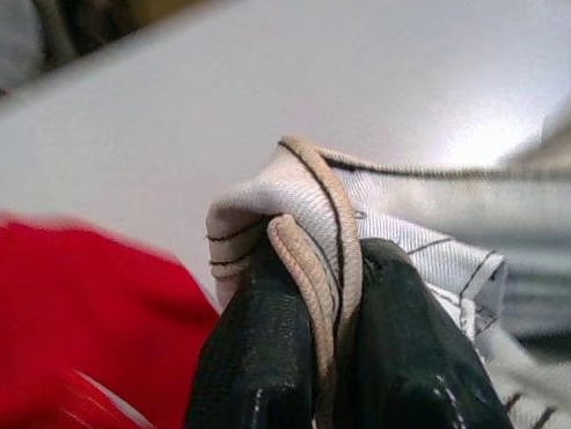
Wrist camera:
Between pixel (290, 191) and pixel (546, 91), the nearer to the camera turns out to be pixel (290, 191).
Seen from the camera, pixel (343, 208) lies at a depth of 7.5 centimetres.
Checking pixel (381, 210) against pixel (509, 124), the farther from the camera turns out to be pixel (509, 124).
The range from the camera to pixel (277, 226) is 7.5 centimetres.
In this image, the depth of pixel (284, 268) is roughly 7.2 centimetres.
